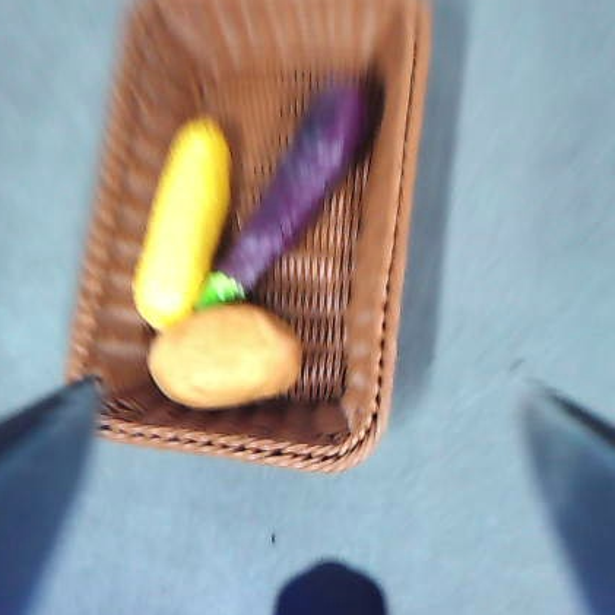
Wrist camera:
The move that takes the tool tip to the basket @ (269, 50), in its own frame, is 1 inch left, 2 inches up and 14 inches forward.
